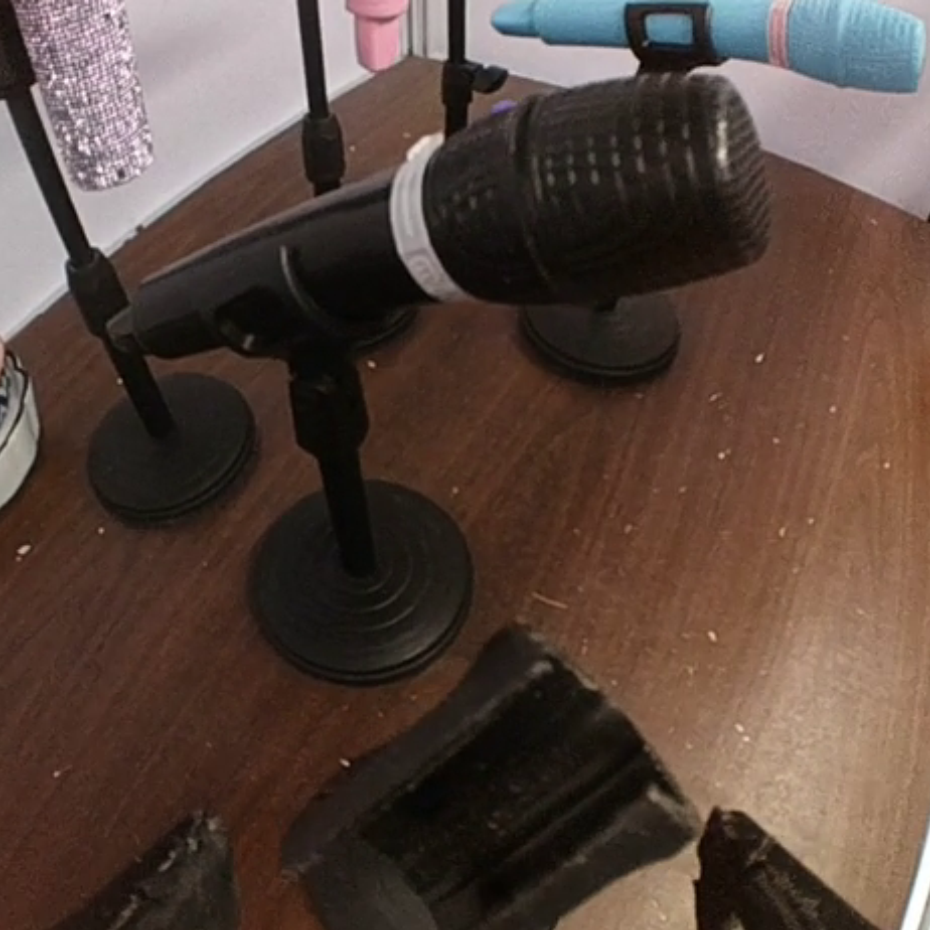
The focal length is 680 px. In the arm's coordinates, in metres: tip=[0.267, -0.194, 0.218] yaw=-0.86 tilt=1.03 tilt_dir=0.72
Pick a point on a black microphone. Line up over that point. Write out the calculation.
Black microphone: pixel (610, 190)
Going straight down, the gripper lands at: (471, 893)
Error right in the picture: about 0.024 m
Error up in the picture: about 0.092 m
Picture right, in the arm's axes = (cos(yaw), sin(yaw)) = (cos(-0.86), sin(-0.86)) = (0.652, -0.758)
Picture up, in the arm's axes = (-sin(yaw), cos(yaw)) = (0.758, 0.652)
Move = error right * picture right + error up * picture up = 0.024 * (0.652, -0.758) + 0.092 * (0.758, 0.652) = (0.085, 0.042) m
New position = tip + move = (0.267, -0.194) + (0.085, 0.042) = (0.352, -0.152) m
Distance to move = sqrt(0.085^2 + 0.042^2) = 0.095 m
Already lined up (within 0.02 m)? 0.095 >= 0.02, so no
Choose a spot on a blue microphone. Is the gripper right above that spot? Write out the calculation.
Blue microphone: pixel (866, 45)
Going straight down, the gripper lands at: (471, 893)
Error right in the picture: about 0.169 m
Error up in the picture: about 0.269 m
Picture right, in the arm's axes = (cos(yaw), sin(yaw)) = (cos(-0.86), sin(-0.86)) = (0.652, -0.758)
Picture up, in the arm's axes = (-sin(yaw), cos(yaw)) = (0.758, 0.652)
Move = error right * picture right + error up * picture up = 0.169 * (0.652, -0.758) + 0.269 * (0.758, 0.652) = (0.314, 0.047) m
New position = tip + move = (0.267, -0.194) + (0.314, 0.047) = (0.581, -0.147) m
Distance to move = sqrt(0.314^2 + 0.047^2) = 0.317 m
Lined up (within 0.02 m)? 0.317 >= 0.02, so no
